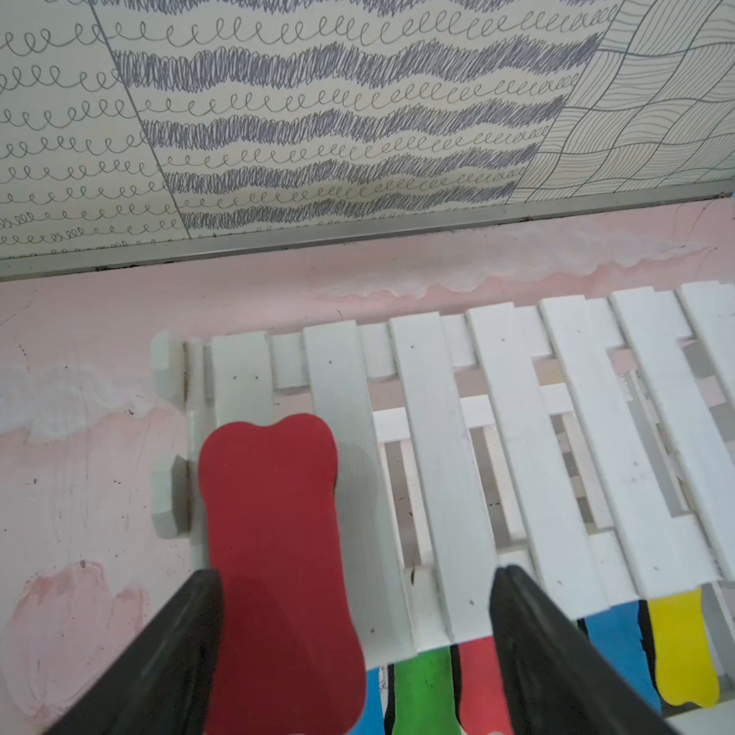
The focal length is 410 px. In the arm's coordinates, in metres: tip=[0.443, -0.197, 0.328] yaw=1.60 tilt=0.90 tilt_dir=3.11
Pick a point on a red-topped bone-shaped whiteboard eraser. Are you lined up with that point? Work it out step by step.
Red-topped bone-shaped whiteboard eraser: pixel (273, 540)
Going straight down, the gripper lands at: (356, 590)
Gap right in the picture ≈ -0.021 m
Gap up in the picture ≈ 0.011 m
Picture right, in the arm's axes = (cos(yaw), sin(yaw)) = (cos(1.60), sin(1.60)) = (-0.029, 1.000)
Picture up, in the arm's axes = (-sin(yaw), cos(yaw)) = (-1.000, -0.029)
Move = gap right × picture right + gap up × picture up = -0.021 × (-0.029, 1.000) + 0.011 × (-1.000, -0.029) = (-0.010, -0.021) m
Goal = tip + move = (0.443, -0.197) + (-0.010, -0.021) = (0.433, -0.218) m
Length of the move = √((-0.010)² + (-0.021)²) = 0.023 m
Lined up (within 0.02 m)? 0.023 ≥ 0.02, so no
